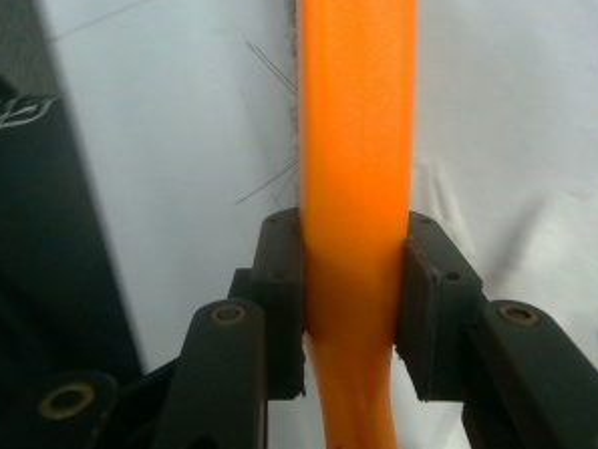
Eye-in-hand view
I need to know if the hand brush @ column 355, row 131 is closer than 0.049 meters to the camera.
No
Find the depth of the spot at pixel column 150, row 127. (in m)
~0.171 meters
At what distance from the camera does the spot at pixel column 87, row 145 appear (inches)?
~6.8 inches
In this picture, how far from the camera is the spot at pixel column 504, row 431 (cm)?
~6.4 centimeters
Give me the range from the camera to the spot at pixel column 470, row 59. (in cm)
~16.0 centimeters
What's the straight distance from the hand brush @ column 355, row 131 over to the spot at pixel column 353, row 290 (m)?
~0.032 meters
